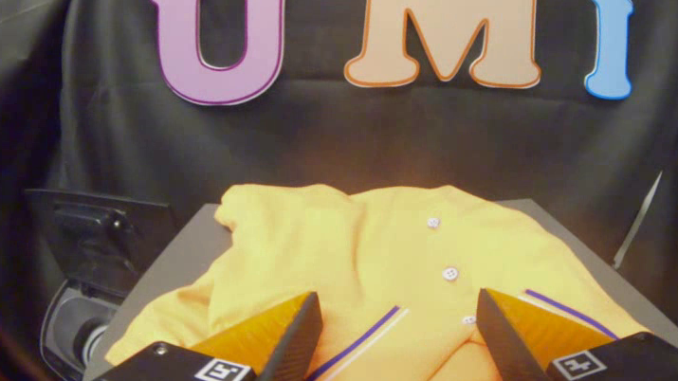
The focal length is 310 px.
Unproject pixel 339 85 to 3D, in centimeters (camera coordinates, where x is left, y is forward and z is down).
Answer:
(0.5, 47.2, -19.0)

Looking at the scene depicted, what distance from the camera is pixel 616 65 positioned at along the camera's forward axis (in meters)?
0.385

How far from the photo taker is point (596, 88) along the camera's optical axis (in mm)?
419

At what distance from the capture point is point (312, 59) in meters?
0.452

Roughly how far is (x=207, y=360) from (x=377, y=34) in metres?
0.483

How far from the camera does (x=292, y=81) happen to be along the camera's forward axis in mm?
476

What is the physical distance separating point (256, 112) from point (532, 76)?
48.6cm

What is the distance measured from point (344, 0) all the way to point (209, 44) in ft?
0.818

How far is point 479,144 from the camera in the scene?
50.2 cm

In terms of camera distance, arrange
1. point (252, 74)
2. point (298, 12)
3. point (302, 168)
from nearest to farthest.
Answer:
1. point (298, 12)
2. point (252, 74)
3. point (302, 168)

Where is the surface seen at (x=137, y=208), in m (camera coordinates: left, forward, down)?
(0.257, 0.331, 0.031)

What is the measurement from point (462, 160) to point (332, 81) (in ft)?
0.909

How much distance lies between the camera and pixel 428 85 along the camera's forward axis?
0.456m

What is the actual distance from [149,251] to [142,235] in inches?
1.20

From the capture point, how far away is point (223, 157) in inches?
21.93

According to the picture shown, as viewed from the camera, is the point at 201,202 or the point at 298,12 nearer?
the point at 298,12

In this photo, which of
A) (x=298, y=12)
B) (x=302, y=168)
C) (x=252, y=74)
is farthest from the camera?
(x=302, y=168)

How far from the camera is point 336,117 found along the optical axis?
1.641 feet

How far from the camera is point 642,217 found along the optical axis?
0.576 metres

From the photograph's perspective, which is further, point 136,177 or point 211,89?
point 136,177

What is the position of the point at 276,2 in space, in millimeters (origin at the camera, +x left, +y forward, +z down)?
(118, 401, -333)

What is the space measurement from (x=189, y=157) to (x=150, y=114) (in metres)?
0.134

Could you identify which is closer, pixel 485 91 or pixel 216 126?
pixel 485 91
